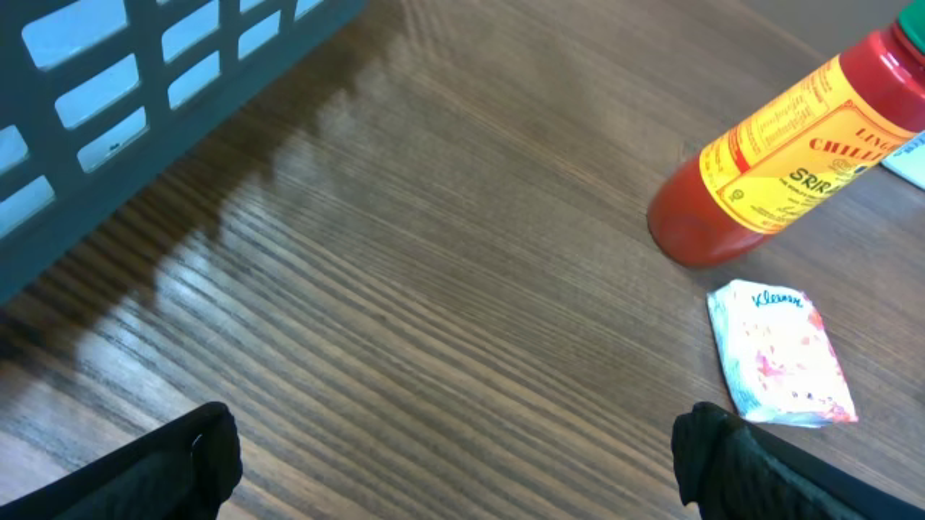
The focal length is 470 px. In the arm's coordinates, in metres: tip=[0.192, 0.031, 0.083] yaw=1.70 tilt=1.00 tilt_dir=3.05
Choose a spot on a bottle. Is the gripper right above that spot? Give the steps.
Bottle: pixel (846, 116)
Where the gripper would land: (377, 469)
Gap right in the picture ≈ 0.160 m
Gap up in the picture ≈ 0.130 m
Picture right, in the arm's axes = (cos(yaw), sin(yaw)) = (cos(1.70), sin(1.70)) = (-0.129, 0.992)
Picture up, in the arm's axes = (-sin(yaw), cos(yaw)) = (-0.992, -0.129)
Move = gap right × picture right + gap up × picture up = 0.160 × (-0.129, 0.992) + 0.130 × (-0.992, -0.129) = (-0.150, 0.142) m
Goal = tip + move = (0.192, 0.031) + (-0.150, 0.142) = (0.042, 0.173) m
Distance to move = √((-0.150)² + 0.142²) = 0.207 m
Lined up (within 0.02 m)? 0.207 ≥ 0.02, so no
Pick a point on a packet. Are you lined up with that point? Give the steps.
Packet: pixel (785, 377)
Where the gripper would land: (377, 469)
Gap right in the picture ≈ 0.196 m
Gap up in the picture ≈ 0.047 m
Picture right, in the arm's axes = (cos(yaw), sin(yaw)) = (cos(1.70), sin(1.70)) = (-0.129, 0.992)
Picture up, in the arm's axes = (-sin(yaw), cos(yaw)) = (-0.992, -0.129)
Move = gap right × picture right + gap up × picture up = 0.196 × (-0.129, 0.992) + 0.047 × (-0.992, -0.129) = (-0.072, 0.188) m
Goal = tip + move = (0.192, 0.031) + (-0.072, 0.188) = (0.120, 0.219) m
Distance to move = √((-0.072)² + 0.188²) = 0.201 m
Lined up (within 0.02 m)? 0.201 ≥ 0.02, so no
